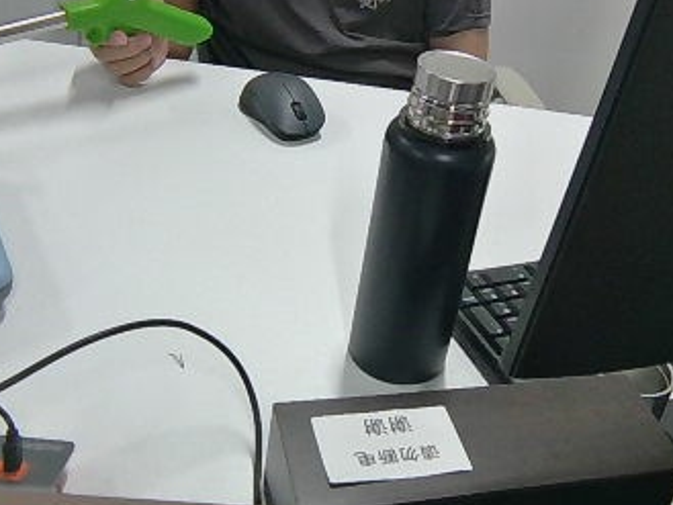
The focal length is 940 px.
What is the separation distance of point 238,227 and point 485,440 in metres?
0.333

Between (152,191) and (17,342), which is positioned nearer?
(17,342)

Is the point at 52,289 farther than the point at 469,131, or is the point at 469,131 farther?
the point at 52,289

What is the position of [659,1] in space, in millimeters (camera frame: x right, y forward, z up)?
(121, 344, 95)

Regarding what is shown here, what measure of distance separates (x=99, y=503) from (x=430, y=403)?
203 mm

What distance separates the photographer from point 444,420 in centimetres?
53.5

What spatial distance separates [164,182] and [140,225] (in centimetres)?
7.2

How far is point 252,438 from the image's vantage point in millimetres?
599

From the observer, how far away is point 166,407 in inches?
24.19

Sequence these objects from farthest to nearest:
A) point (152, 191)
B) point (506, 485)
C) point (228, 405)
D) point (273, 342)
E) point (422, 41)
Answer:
point (422, 41) → point (152, 191) → point (273, 342) → point (228, 405) → point (506, 485)

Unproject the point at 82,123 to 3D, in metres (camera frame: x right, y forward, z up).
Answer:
(-0.233, 0.898, 0.119)

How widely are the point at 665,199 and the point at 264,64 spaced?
0.943m

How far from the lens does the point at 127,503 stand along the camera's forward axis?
1.369 feet

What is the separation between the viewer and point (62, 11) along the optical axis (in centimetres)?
88.1

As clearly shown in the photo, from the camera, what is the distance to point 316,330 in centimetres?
69.5

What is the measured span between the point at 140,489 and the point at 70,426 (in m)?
0.068

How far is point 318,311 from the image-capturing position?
713 millimetres

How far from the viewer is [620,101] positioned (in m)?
0.370

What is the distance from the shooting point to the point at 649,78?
1.201ft

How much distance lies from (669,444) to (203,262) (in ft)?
1.233

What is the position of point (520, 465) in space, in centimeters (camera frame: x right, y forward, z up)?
(10.1, 51.2, -11.7)

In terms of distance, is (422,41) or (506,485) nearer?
(506,485)

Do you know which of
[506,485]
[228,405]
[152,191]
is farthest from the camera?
[152,191]
